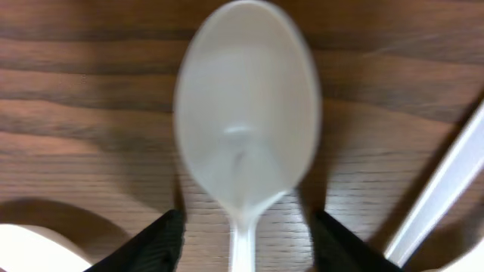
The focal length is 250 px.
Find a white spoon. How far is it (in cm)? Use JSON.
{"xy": [247, 99], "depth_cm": 7.0}
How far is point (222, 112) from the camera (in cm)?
7.2
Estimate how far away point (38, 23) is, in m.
0.066
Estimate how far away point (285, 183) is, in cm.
7.9
